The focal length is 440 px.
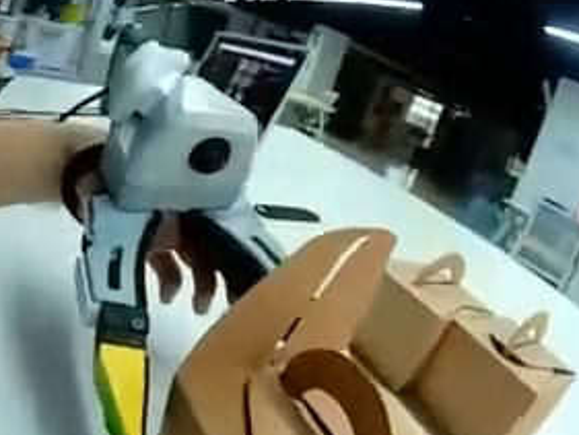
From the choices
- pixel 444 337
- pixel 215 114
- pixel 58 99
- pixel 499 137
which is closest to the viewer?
pixel 215 114

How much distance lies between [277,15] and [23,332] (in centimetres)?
619.2

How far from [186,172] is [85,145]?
98 mm

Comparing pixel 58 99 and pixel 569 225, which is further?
pixel 569 225

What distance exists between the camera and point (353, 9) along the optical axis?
5284mm

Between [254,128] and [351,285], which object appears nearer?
[351,285]

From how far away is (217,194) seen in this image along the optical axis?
0.793 feet

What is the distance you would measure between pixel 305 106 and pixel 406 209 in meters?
4.81

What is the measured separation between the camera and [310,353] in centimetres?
16.9

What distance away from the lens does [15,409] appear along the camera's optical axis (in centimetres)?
19.6

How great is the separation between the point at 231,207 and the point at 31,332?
0.551 feet

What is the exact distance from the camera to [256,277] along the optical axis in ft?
0.81

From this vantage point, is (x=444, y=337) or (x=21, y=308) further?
(x=444, y=337)

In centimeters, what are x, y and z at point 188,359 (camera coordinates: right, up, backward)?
(-4.0, -5.6, -16.3)

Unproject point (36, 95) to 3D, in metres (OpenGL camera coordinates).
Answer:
(-0.665, 0.339, -0.987)

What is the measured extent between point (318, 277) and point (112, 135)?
0.14m

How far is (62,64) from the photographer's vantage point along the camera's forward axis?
6.178 feet

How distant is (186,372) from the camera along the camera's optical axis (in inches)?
6.51

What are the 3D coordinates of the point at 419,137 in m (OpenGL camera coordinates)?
(1.691, 1.063, -5.456)

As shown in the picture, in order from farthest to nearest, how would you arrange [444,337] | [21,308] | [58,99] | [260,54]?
1. [58,99]
2. [260,54]
3. [444,337]
4. [21,308]

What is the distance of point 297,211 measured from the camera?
690mm

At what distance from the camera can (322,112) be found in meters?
5.64

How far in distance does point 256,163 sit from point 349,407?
0.84m
